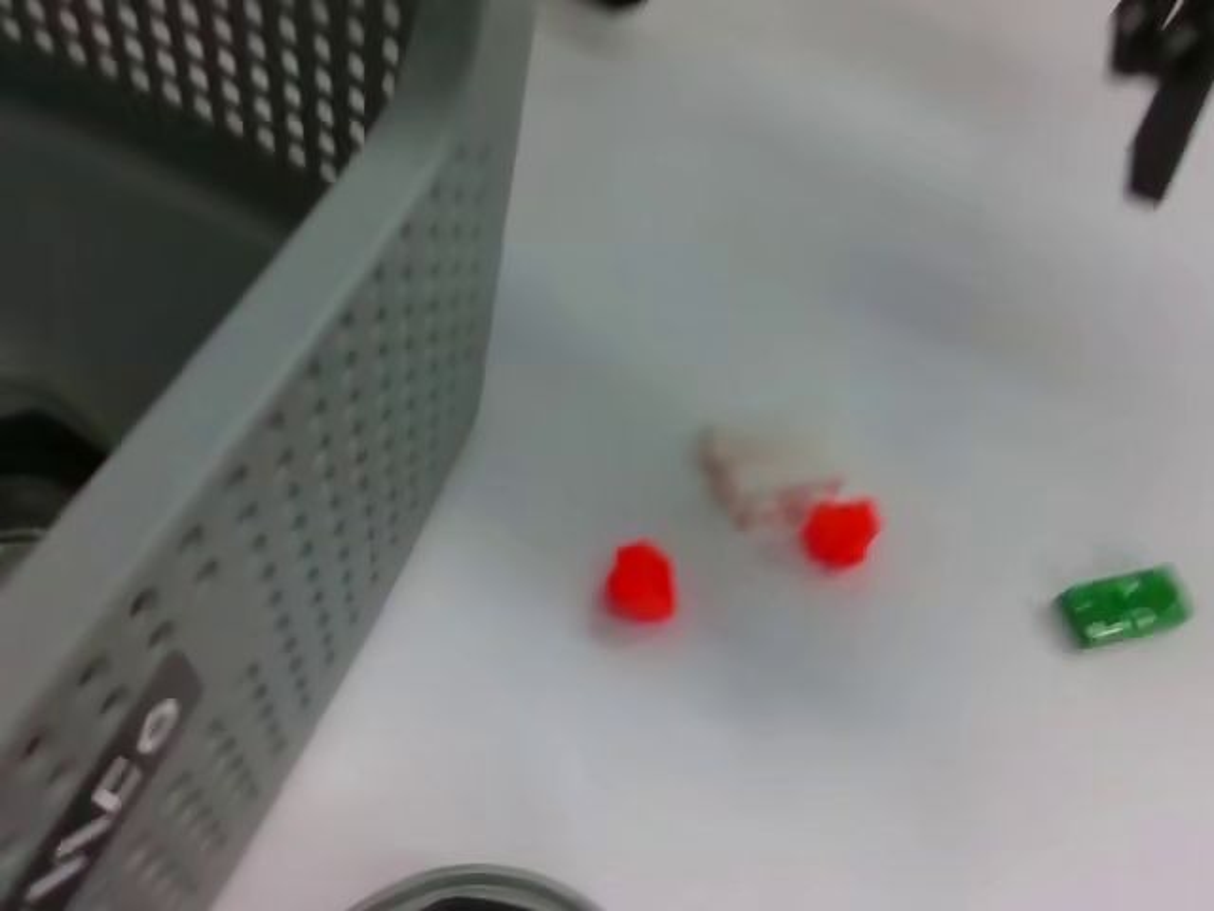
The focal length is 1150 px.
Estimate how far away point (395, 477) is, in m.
0.23
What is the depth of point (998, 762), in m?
0.29
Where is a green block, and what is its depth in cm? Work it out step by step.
Position in the image: (1135, 606)
Endpoints: (1064, 620), (1185, 594)
Apparent size = √((1185 - 1064)² + (620 - 594)²) = 124 px
Physical size ≈ 3.4 cm
Distance = focal length × physical size / apparent size = 1150 × 3.4 / 124 = 31.5 cm
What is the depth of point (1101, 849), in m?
0.28
